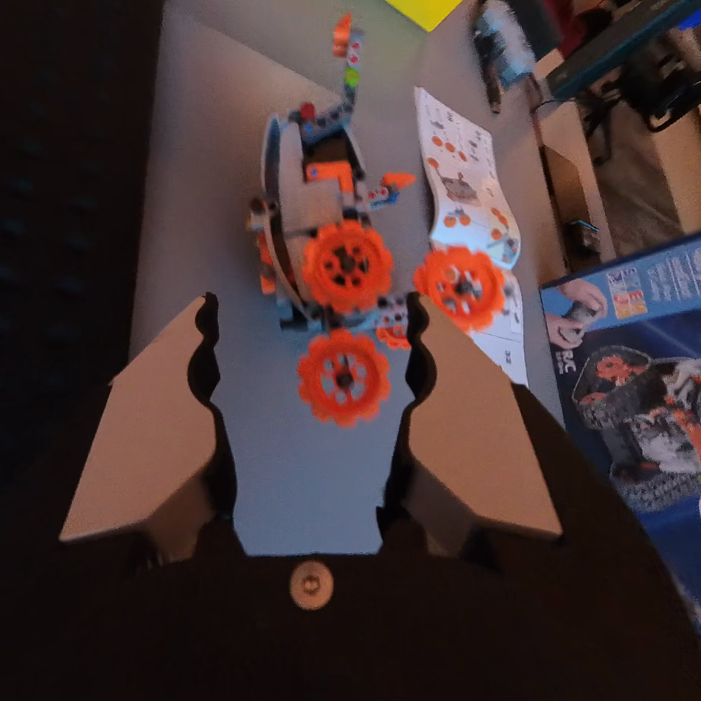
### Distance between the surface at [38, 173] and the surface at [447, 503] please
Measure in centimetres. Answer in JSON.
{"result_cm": 21.1}

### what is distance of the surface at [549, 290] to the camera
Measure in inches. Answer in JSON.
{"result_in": 17.3}

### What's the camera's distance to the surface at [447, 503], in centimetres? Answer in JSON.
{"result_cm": 6.9}

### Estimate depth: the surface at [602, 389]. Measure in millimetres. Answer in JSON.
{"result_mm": 391}

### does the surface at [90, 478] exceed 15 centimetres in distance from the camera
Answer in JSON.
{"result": false}

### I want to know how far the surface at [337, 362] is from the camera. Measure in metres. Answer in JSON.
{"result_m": 0.157}

